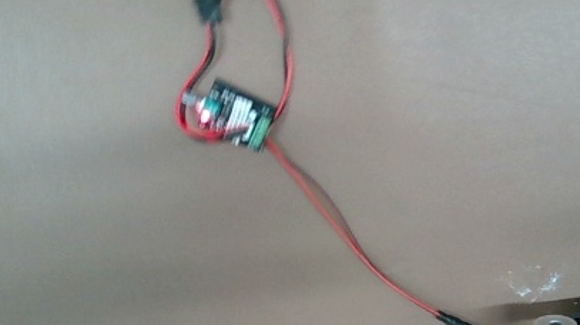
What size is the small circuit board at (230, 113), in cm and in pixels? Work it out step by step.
Actual span: about 5.2 cm
Edge pixels: (201, 98), (267, 132)
Span in the image = sqrt((267 - 201)^2 + (132 - 98)^2) = 74 px
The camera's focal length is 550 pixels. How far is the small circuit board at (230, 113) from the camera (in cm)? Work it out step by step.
Depth = focal length * actual span / span in the image = 550 * 5.2 / 74 = 38.6 cm
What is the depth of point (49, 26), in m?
0.39
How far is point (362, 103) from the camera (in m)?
0.40
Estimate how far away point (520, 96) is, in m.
0.39
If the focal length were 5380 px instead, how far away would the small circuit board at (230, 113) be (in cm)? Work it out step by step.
Depth = focal length * actual span / span in the image = 5380 * 5.2 / 74 = 378.1 cm
